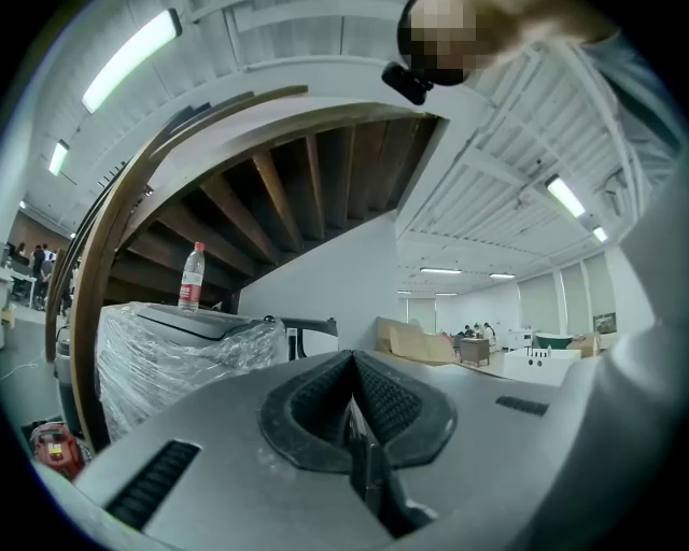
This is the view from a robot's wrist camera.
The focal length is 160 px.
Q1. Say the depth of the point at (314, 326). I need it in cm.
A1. 111.6 cm

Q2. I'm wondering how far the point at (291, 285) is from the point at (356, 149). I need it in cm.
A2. 134.4 cm

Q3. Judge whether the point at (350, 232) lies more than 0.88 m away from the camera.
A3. yes

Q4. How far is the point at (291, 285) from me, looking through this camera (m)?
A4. 1.613 m

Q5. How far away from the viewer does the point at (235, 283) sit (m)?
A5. 1.484 m

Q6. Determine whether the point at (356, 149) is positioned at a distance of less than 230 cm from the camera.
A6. yes

